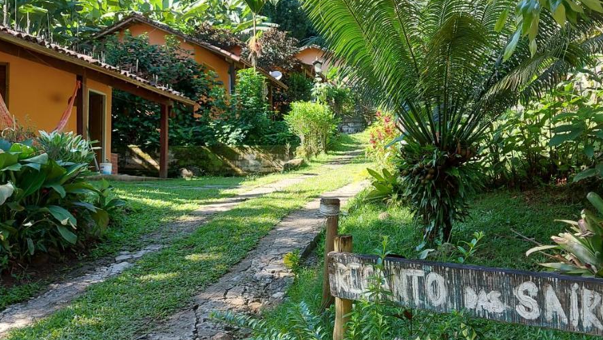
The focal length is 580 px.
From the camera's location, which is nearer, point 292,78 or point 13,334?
point 13,334

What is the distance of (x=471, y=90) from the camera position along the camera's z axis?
581cm

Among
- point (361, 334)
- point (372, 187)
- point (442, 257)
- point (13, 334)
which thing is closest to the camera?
point (361, 334)

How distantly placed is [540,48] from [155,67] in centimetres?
1498

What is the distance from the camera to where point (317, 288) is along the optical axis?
5.29 meters

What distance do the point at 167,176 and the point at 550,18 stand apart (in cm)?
1245

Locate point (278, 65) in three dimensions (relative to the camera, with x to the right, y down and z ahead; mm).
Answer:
(-1102, -5093, 28545)

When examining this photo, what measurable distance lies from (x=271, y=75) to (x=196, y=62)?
219 inches

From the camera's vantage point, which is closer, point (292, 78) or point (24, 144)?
point (24, 144)

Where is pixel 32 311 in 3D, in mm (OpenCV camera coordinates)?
(-2431, 1281, 5351)

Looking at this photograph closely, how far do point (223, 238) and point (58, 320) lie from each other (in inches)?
111

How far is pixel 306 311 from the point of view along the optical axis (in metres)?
2.87

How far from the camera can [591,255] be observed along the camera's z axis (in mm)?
4164

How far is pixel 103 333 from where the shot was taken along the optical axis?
4727 millimetres

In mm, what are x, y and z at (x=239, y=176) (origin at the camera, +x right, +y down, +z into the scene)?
(-1709, 172, 16302)

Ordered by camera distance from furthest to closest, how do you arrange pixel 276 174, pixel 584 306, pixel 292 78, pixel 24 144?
1. pixel 292 78
2. pixel 276 174
3. pixel 24 144
4. pixel 584 306

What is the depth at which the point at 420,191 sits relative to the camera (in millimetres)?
5891

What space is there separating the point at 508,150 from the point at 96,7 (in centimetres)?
1907

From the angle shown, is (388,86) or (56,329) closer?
(56,329)

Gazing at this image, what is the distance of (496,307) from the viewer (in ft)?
7.70

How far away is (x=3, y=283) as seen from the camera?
5.94 m

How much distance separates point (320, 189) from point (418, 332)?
28.9ft

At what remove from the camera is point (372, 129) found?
42.7ft
